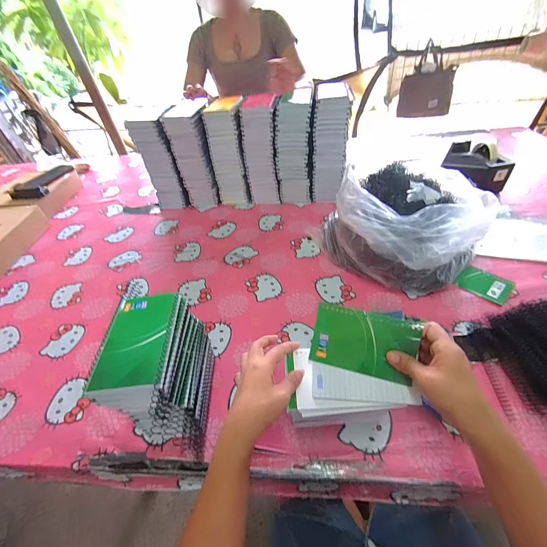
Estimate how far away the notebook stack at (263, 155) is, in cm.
83.6
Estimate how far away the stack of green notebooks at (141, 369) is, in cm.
39.6
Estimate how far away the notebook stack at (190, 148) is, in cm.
85.6
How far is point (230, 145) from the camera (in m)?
0.796
